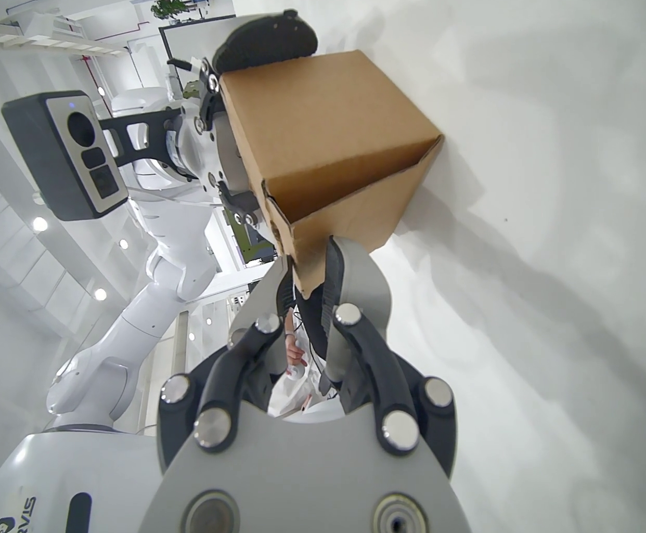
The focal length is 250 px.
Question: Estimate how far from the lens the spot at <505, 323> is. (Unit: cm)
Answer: ~10.9 cm.

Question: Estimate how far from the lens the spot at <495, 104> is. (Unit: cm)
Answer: ~7.8 cm.

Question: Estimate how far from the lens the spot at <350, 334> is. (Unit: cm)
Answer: ~8.1 cm.

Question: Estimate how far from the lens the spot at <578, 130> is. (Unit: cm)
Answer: ~5.9 cm.

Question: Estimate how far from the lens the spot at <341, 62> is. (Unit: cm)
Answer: ~12.5 cm.

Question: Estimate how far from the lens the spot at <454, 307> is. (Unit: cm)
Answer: ~14.2 cm.

